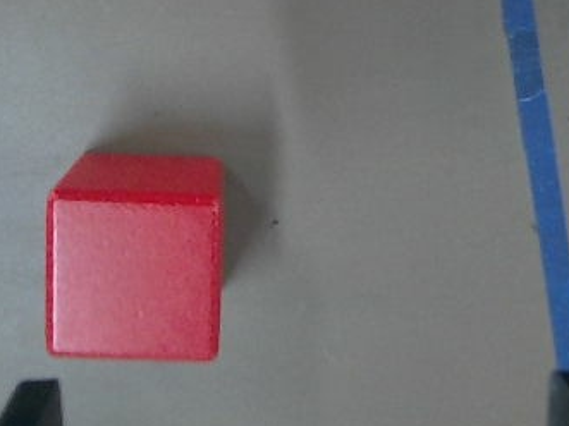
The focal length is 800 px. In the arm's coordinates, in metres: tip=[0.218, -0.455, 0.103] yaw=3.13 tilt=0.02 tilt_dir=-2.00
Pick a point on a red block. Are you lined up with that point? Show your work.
Red block: at (136, 268)
Where the gripper would land: (273, 240)
Offset right in the picture: about -0.041 m
Offset up in the picture: about 0.006 m (measured in the arm's xy plane; from this camera angle, the point appears below the landing spot)
Picture right, in the arm's axes = (cos(yaw), sin(yaw)) = (cos(3.13), sin(3.13)) = (-1.000, 0.012)
Picture up, in the arm's axes = (-sin(yaw), cos(yaw)) = (-0.012, -1.000)
Move = offset right * picture right + offset up * picture up = -0.041 * (-1.000, 0.012) + 0.006 * (-0.012, -1.000) = (0.041, -0.006) m
New position = tip + move = (0.218, -0.455) + (0.041, -0.006) = (0.259, -0.461) m
Length of the move = sqrt(0.041^2 + (-0.006)^2) = 0.041 m
Lined up (within 0.02 m)? 0.041 >= 0.02, so no
